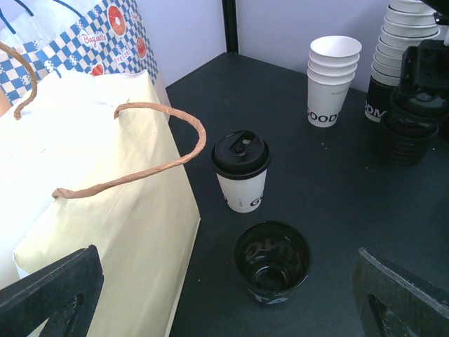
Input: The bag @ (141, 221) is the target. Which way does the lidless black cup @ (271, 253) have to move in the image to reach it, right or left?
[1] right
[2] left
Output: [2]
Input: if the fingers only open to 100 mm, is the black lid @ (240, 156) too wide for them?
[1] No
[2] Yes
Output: [1]
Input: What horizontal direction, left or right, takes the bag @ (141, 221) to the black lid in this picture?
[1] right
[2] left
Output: [1]
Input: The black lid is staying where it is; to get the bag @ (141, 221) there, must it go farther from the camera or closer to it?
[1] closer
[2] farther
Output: [2]
